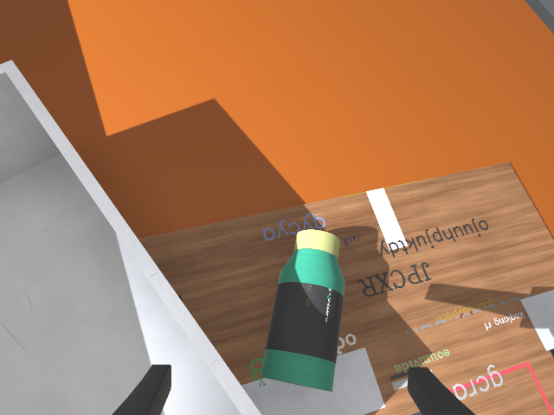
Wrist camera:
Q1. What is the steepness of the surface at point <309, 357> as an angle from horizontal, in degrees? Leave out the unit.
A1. 5

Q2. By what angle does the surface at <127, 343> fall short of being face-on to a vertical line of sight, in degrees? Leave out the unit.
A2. 0

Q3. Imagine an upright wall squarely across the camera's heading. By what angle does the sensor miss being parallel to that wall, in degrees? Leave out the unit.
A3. 65

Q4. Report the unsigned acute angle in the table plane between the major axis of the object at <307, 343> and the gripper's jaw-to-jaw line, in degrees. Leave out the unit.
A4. 80

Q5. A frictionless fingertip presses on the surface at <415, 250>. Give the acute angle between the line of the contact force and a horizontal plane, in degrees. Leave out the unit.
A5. 90

